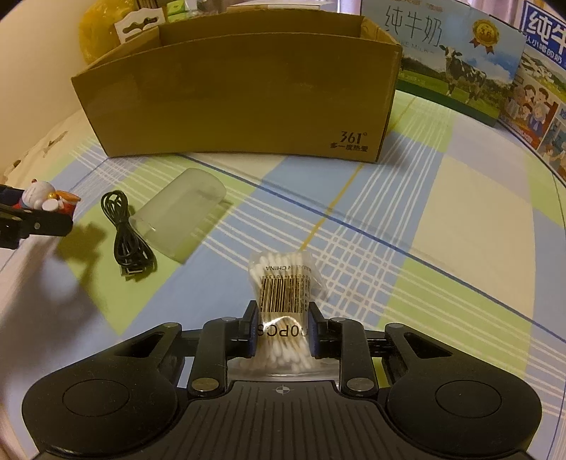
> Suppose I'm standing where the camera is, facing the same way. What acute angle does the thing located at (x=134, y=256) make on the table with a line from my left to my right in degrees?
53
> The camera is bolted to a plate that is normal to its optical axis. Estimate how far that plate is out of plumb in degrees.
53
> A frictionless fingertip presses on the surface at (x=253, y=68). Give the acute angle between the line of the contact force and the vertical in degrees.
89
